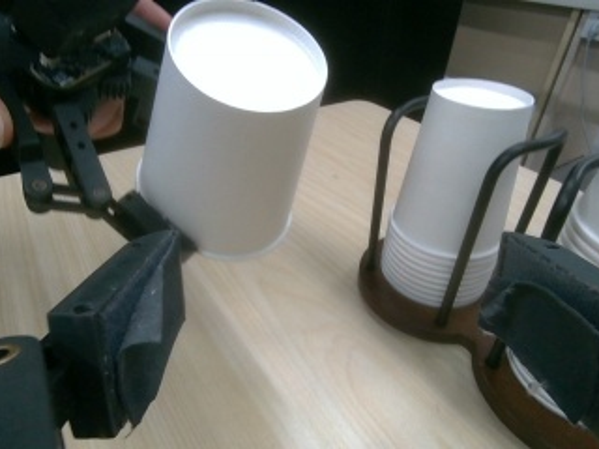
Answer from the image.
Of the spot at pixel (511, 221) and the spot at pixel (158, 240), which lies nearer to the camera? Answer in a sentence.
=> Comparing the spot at pixel (511, 221) with the spot at pixel (158, 240), the nearer to the camera is the spot at pixel (158, 240).
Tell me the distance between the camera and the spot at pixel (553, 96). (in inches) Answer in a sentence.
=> The depth at the spot at pixel (553, 96) is 56.0 in.
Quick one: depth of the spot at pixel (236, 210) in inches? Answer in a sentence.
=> Looking through the camera, the spot at pixel (236, 210) is about 6.5 in away.
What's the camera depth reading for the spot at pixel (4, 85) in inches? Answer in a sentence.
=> Looking through the camera, the spot at pixel (4, 85) is about 6.6 in away.
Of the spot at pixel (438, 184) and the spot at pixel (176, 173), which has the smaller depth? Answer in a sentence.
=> Between the spot at pixel (438, 184) and the spot at pixel (176, 173), the one closer to the camera is the spot at pixel (176, 173).
